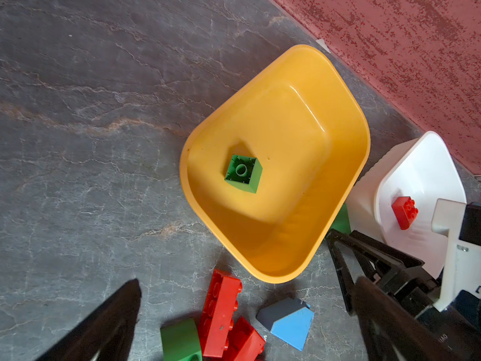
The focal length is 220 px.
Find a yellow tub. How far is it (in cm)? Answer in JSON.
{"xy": [291, 109], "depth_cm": 31.8}
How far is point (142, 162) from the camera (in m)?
0.22
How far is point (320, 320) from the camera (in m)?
0.29
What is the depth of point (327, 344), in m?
0.29
